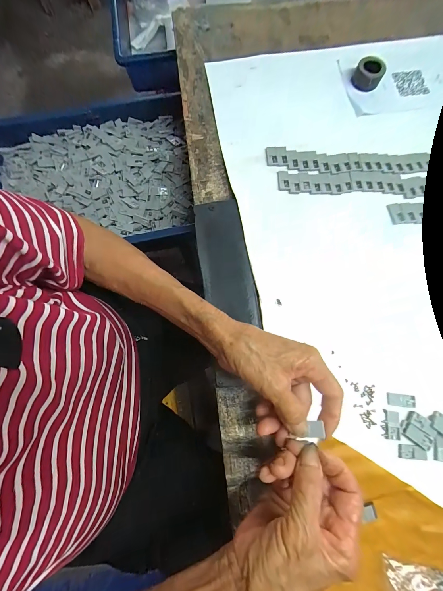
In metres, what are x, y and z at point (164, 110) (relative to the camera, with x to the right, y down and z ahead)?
(-0.116, -0.378, 0.513)

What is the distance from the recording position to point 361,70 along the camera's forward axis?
13.87 inches

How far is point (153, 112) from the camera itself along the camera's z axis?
52.0 cm

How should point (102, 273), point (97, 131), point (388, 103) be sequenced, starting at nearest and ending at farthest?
point (102, 273)
point (388, 103)
point (97, 131)

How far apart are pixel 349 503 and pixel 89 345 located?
0.249 meters

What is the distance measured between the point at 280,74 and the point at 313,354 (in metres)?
0.402

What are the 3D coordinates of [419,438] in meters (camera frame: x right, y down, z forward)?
(0.205, 0.148, 0.260)

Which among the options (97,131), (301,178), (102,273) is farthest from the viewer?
(97,131)

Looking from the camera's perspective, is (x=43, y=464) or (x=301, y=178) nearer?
(x=43, y=464)

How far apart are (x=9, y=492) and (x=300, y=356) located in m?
0.218

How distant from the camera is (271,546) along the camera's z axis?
0.543 feet

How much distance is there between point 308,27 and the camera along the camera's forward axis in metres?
0.412

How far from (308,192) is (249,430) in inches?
11.51

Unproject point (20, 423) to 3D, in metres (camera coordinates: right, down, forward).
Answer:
(-0.141, 0.089, 0.176)

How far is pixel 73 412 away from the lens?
21.5 cm

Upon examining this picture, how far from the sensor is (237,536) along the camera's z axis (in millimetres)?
190

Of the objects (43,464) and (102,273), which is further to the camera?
(102,273)

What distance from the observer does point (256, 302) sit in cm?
28.3

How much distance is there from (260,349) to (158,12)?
0.796 m

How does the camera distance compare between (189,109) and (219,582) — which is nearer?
(219,582)

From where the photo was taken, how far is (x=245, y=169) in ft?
1.082

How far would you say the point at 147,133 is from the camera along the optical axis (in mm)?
503

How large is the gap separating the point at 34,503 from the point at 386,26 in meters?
0.725
